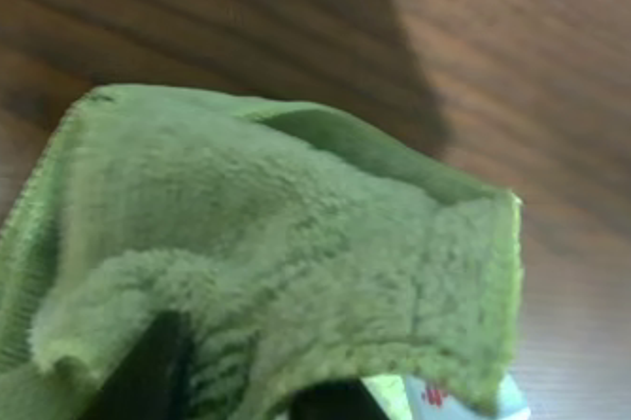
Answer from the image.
What distance along the pointing axis separates the jaws from the cloth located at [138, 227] (mm)? A rough figure will do.
34
What is the lateral distance, with direction, from the gripper tips to the cloth (mm)? A rough figure will do. Count right as positive.
-18
